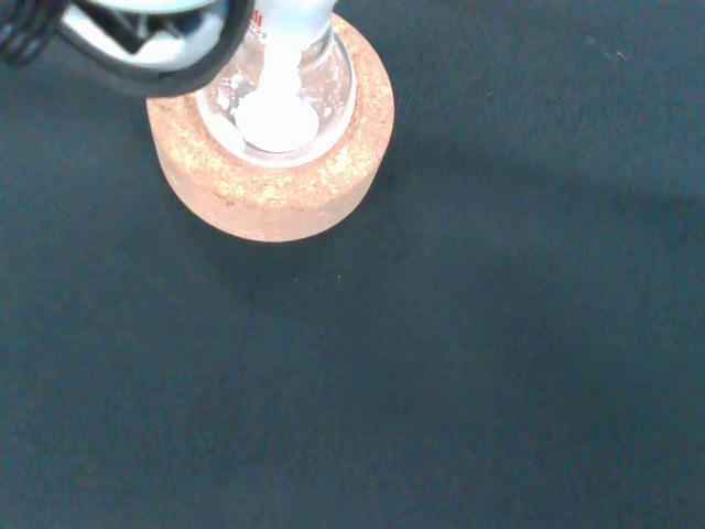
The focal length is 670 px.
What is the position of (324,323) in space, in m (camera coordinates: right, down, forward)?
(-0.010, 0.019, 0.225)

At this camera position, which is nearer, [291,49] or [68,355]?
[291,49]

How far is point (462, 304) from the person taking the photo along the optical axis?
0.774 feet

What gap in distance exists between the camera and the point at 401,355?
8.91 inches

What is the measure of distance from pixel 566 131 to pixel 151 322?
0.564 ft

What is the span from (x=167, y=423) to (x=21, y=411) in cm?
4.2

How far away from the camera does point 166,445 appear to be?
20.5 cm

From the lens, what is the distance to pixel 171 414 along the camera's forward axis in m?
0.207

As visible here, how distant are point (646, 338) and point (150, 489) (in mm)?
175

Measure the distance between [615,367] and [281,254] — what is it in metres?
0.124

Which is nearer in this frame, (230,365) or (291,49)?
(291,49)

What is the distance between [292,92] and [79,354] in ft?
0.338

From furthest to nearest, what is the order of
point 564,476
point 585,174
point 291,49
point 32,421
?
point 585,174, point 564,476, point 32,421, point 291,49

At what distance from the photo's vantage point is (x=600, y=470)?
8.91 inches

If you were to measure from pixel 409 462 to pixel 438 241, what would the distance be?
0.077 metres

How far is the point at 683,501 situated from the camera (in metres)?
0.228

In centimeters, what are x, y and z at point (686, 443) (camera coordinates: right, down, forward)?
(11.4, 6.2, 23.5)

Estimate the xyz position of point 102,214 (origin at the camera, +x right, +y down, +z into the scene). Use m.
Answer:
(-0.083, -0.017, 0.223)

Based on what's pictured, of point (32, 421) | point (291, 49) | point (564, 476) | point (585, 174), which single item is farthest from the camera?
point (585, 174)

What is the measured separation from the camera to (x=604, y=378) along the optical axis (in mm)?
237

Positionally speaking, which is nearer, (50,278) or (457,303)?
(50,278)

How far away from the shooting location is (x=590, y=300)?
0.805ft

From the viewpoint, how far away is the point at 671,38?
0.291m
